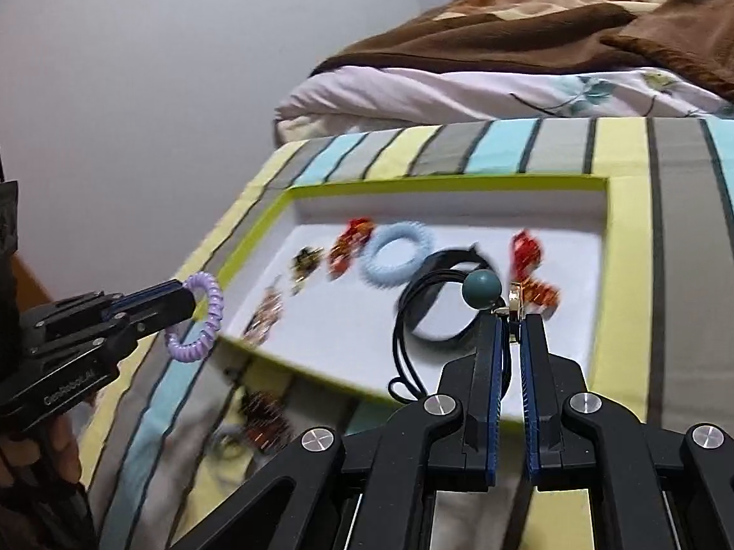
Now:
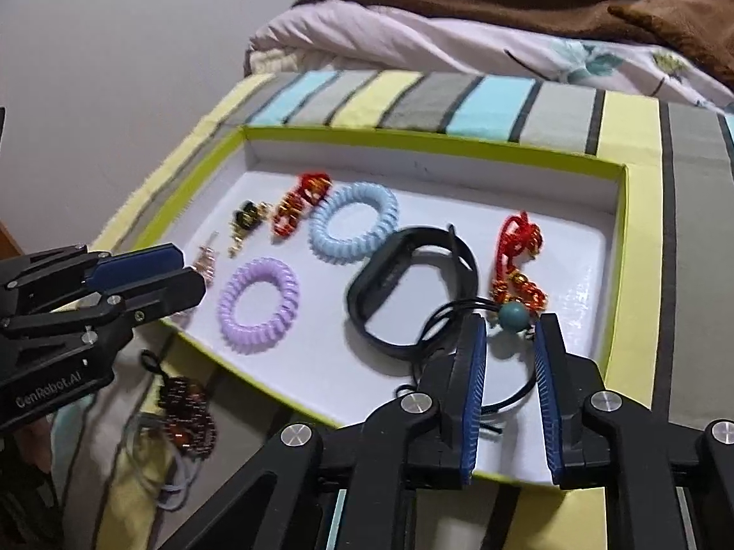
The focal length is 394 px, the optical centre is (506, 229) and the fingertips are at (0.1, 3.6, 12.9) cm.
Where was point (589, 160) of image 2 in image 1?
[584, 178]
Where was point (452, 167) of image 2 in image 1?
[473, 200]
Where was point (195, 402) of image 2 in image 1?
[271, 409]
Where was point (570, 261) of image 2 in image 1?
[574, 262]
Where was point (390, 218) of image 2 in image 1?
[426, 247]
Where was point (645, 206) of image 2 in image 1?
[632, 210]
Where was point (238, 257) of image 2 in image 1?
[301, 292]
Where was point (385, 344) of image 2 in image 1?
[432, 341]
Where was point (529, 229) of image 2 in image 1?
[531, 244]
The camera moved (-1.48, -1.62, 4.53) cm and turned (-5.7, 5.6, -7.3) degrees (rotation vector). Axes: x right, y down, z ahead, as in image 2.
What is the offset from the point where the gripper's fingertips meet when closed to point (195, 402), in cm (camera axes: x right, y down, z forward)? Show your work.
In image 1: (271, 409)
Lens distortion: too large to triangulate
Estimated depth ≈ 13.0 cm
Right of the camera ≈ -14.9 cm
Down from the camera ≈ 8.3 cm
From the fingertips = (right, down, depth) − fingertips = (-14.9, 8.3, 13.0) − (0.1, 3.6, 12.9) = (-15.0, 4.7, 0.1) cm
If I closed now, would that point be between the fingertips? no
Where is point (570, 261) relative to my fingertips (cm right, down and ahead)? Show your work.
In image 1: (574, 262)
Lens distortion: small
With the camera's turn undone = (574, 262) rotated by (5.7, -5.6, 7.3) degrees = (533, 228)
Disparity in x = 533 − 570 = -37 px
Pixels from centre = 533 − 506 = 27 px
Depth = (focal length × move right − pixels from centre × move ahead) / disparity = (394 × (-1.48) − 27 × 4.53) / (-37) = (-583.12 − 122.31) / (-37) = -705.43 / (-37) = 19.1 cm
Right of the camera = (x − centre x) × depth / focal length = (570 − 506) × 19.1 / 394 = 3.1 cm
Down from the camera = (y − centre y) × depth / focal length = (261 − 229) × 19.1 / 394 = 1.6 cm
From the fingertips = (right, down, depth) − fingertips = (3.1, 1.6, 19.1) − (0.1, 3.6, 12.9) = (3.0, -2.0, 6.2) cm
If I closed now, would that point be between the fingertips? no
